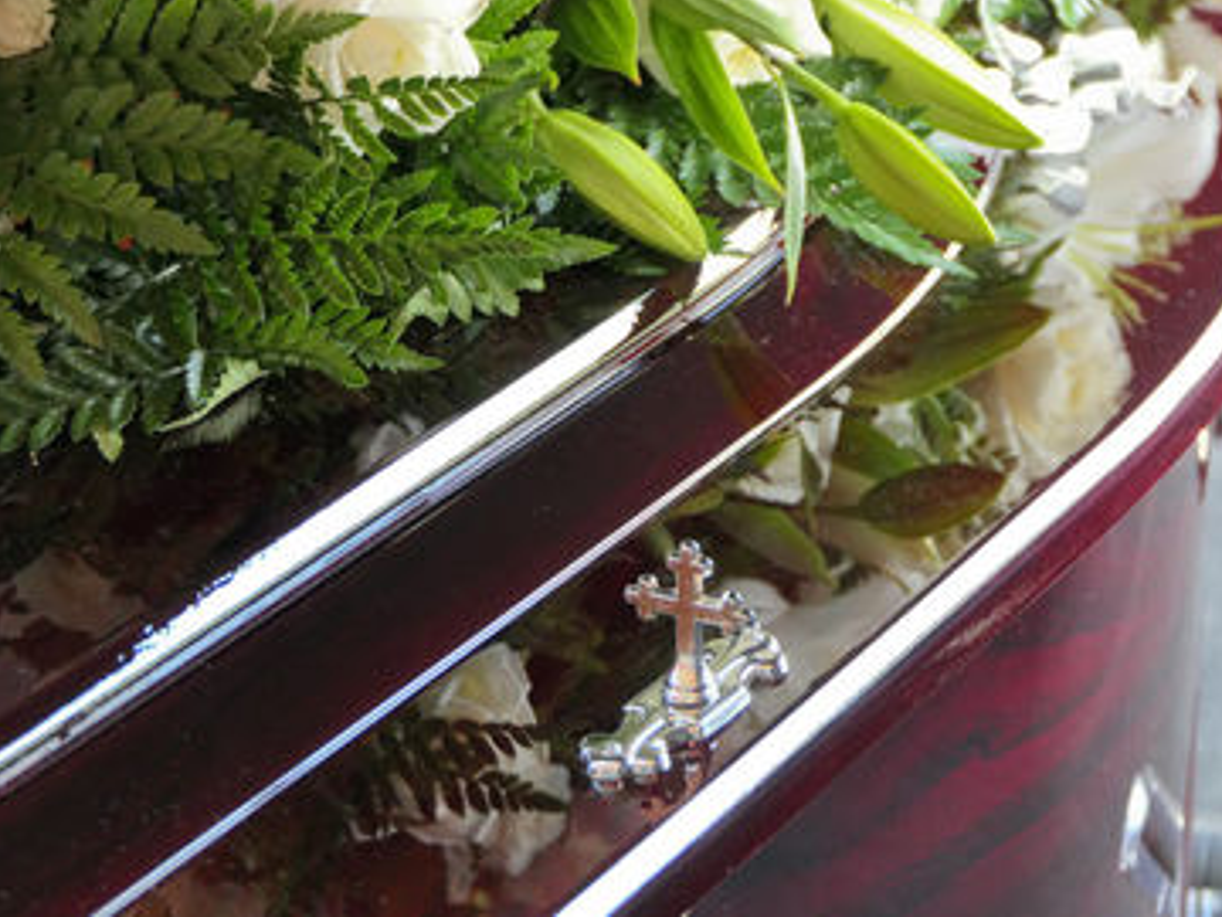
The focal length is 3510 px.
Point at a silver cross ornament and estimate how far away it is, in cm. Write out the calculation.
Pixel: (687, 680)
Opposite edges: (616, 793), (728, 592)
Span in the image = sqrt((728 - 616)^2 + (793 - 592)^2) = 230 px
Real span: about 8.0 cm
Distance from the camera = focal length * real span / span in the image = 3510 * 8.0 / 230 = 122.1 cm
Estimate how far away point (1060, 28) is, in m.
1.69
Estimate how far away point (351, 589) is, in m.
1.26
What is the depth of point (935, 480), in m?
1.36
